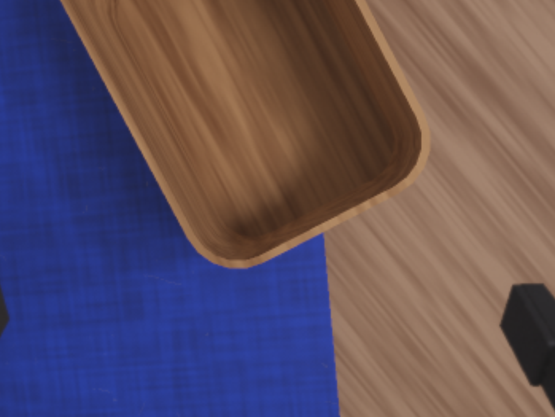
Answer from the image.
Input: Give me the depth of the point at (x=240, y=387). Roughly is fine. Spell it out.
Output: thirty-two centimetres
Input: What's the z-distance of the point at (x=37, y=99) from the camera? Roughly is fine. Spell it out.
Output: thirty-one centimetres
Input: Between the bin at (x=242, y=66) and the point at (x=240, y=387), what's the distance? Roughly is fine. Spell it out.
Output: eighteen centimetres
